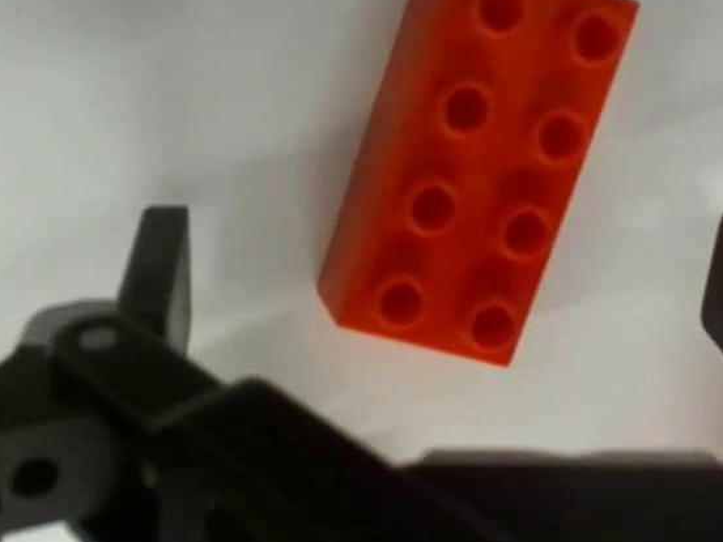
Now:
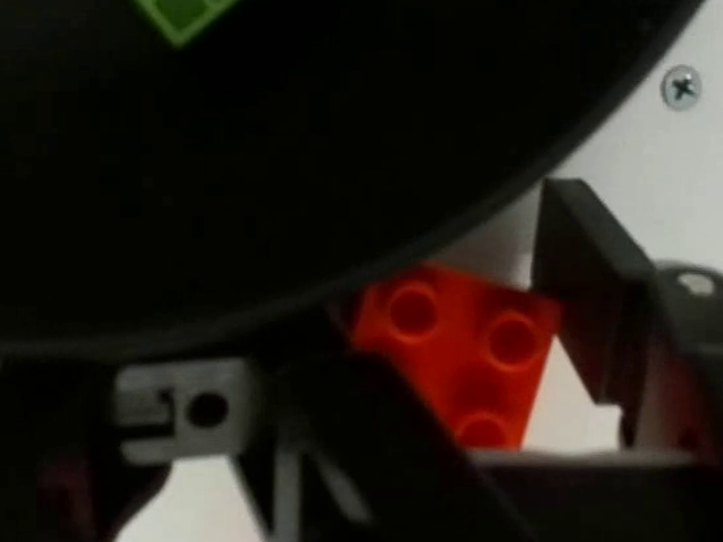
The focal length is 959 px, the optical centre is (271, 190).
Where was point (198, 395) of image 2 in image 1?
on the gripper
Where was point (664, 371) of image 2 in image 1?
on the gripper
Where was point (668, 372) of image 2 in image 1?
on the gripper
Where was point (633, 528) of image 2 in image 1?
on the gripper
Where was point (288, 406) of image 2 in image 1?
on the gripper
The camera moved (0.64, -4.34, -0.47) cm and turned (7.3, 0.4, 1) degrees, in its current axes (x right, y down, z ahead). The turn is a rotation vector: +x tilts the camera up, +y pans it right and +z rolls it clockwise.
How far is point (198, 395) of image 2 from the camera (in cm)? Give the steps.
In image 1: it moves with the camera, so can't triangulate
Depth by eye ≈ 11.6 cm
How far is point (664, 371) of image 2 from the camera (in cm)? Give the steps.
In image 1: it moves with the camera, so can't triangulate
Depth by eye ≈ 12.0 cm
